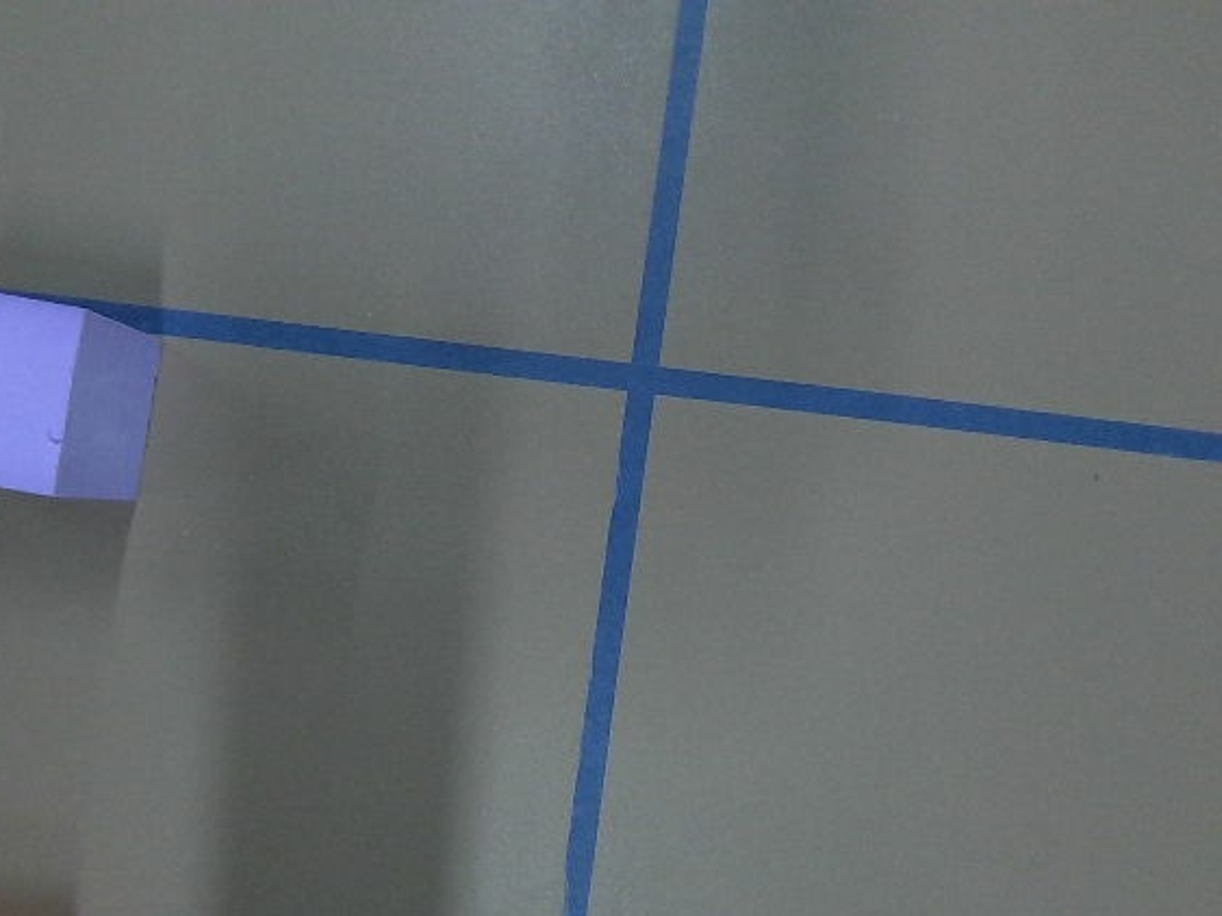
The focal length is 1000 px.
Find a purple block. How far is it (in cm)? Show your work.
Position in the image: (9, 391)
Edge pixels: (2, 485), (33, 301)
Size in the image = sqrt((33 - 2)^2 + (485 - 301)^2) = 187 px
Real size: about 5.9 cm
Depth = focal length * real size / size in the image = 1000 * 5.9 / 187 = 31.6 cm
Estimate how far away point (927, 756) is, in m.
0.363
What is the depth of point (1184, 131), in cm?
36.2
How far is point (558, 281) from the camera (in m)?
0.369
